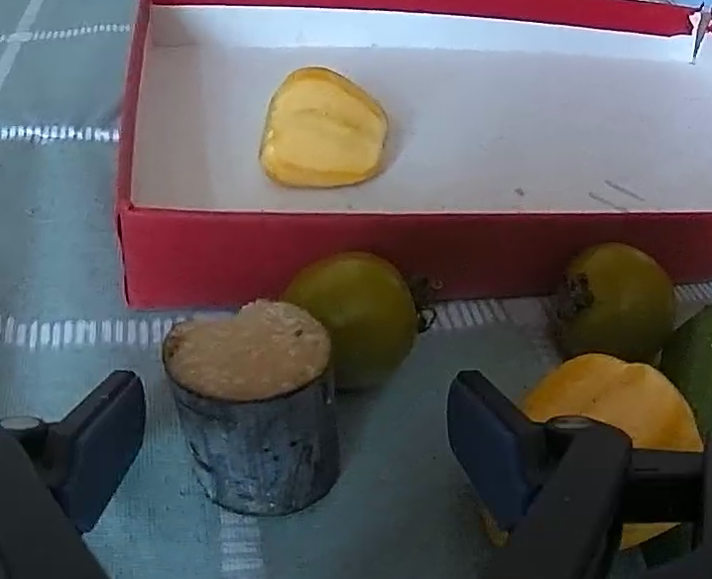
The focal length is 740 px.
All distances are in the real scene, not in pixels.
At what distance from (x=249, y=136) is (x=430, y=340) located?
11.6 centimetres

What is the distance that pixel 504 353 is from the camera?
207 millimetres

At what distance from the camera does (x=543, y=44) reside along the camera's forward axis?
0.371 metres

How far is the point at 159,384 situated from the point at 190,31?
208 mm

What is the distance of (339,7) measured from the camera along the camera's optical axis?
340 millimetres

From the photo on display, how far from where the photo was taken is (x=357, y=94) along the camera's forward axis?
9.89 inches

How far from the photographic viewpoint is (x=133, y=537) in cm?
14.8

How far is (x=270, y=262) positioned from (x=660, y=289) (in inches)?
4.24

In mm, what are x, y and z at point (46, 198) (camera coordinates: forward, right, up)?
(232, -104, 29)

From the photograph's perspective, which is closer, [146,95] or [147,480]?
[147,480]

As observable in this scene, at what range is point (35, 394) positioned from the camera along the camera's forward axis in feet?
0.564

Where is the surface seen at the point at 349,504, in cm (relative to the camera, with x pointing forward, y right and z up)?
(16.4, -0.1, -4.9)

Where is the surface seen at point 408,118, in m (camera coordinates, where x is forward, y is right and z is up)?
(0.299, 0.022, 0.070)

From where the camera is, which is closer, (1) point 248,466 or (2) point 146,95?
(1) point 248,466

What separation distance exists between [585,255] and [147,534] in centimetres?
13.4

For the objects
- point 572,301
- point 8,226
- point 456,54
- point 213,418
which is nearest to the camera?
point 213,418

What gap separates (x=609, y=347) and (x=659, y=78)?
0.245m

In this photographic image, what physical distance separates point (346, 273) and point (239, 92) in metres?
0.153

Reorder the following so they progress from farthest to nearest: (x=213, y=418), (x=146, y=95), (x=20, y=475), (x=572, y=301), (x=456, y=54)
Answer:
1. (x=456, y=54)
2. (x=146, y=95)
3. (x=572, y=301)
4. (x=213, y=418)
5. (x=20, y=475)

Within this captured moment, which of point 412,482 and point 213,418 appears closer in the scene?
point 213,418

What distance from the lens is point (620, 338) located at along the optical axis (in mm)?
190

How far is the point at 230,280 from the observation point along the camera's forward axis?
19.7 centimetres

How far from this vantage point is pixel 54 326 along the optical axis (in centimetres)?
19.0
